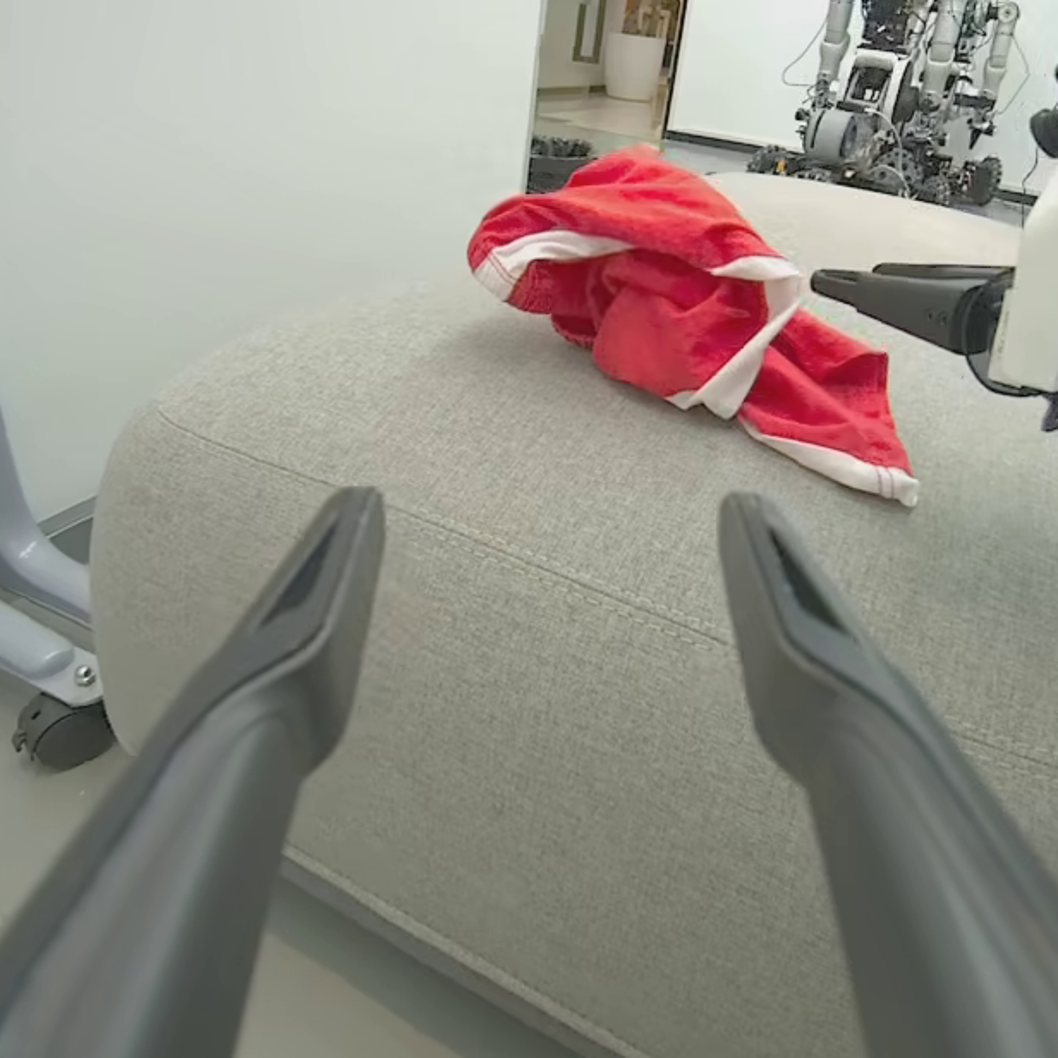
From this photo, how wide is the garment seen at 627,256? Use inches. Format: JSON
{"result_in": 3.1}
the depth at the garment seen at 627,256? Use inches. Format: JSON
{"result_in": 15.4}
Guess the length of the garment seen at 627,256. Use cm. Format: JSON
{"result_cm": 20.2}
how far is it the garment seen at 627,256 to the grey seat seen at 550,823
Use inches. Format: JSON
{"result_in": 10.1}
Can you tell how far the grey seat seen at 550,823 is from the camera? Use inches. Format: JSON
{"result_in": 13.9}
